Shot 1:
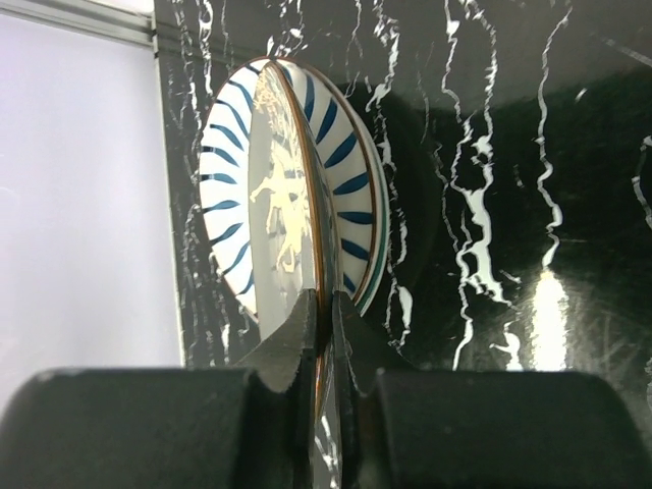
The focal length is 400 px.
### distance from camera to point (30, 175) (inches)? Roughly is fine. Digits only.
18

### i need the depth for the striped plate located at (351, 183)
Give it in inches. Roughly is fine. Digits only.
7

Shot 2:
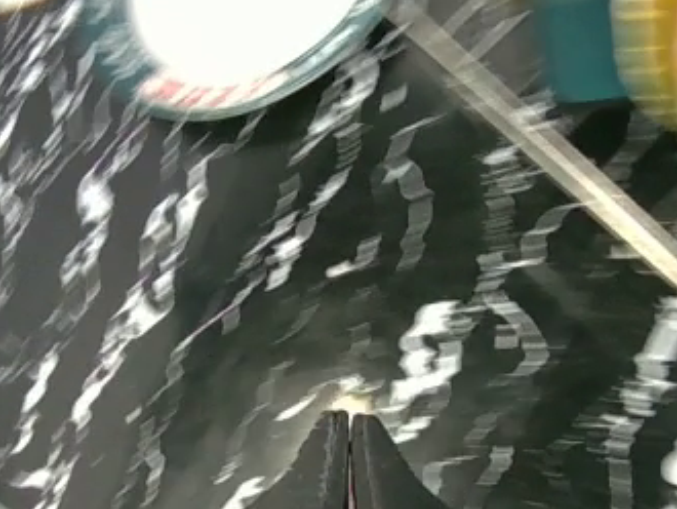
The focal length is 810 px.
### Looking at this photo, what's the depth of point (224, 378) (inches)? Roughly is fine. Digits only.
16

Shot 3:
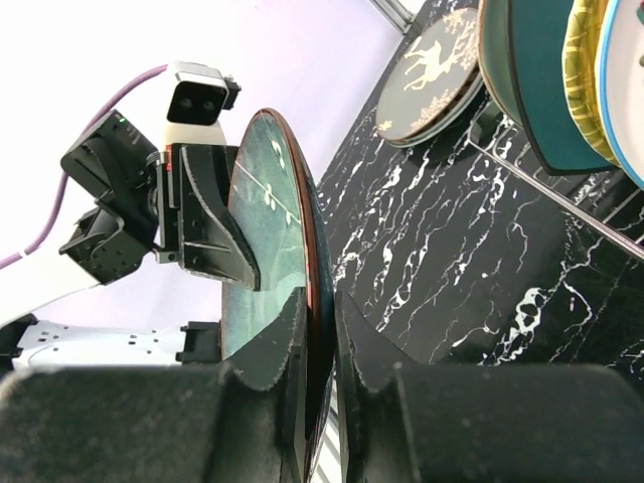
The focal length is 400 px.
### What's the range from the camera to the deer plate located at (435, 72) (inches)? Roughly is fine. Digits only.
23

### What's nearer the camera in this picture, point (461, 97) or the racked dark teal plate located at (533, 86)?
racked dark teal plate located at (533, 86)

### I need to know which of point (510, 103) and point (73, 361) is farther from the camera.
point (73, 361)

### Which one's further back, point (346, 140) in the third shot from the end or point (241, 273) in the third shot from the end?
point (241, 273) in the third shot from the end

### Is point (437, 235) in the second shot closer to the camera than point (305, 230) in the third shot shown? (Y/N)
N

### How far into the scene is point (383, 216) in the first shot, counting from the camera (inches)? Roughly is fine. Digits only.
7

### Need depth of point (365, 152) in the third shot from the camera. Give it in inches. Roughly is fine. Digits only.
29

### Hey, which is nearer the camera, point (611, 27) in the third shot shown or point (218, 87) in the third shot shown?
point (611, 27) in the third shot shown

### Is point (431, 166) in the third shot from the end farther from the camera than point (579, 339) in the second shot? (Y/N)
N

